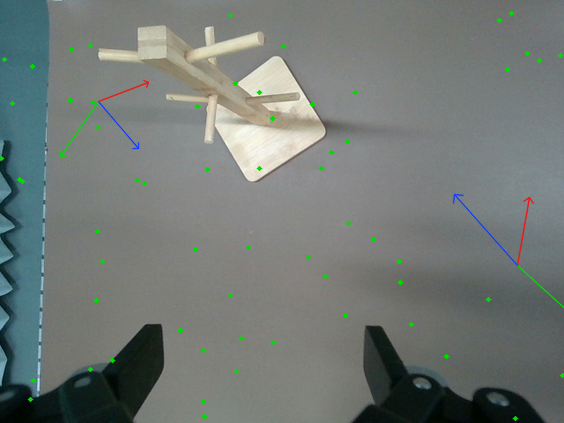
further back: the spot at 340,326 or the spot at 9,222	the spot at 9,222
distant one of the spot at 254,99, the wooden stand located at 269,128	the wooden stand located at 269,128
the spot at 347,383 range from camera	61 centimetres
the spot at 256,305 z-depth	63 centimetres
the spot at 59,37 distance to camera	66 centimetres
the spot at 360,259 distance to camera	58 centimetres
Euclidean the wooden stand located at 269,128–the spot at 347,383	47 centimetres
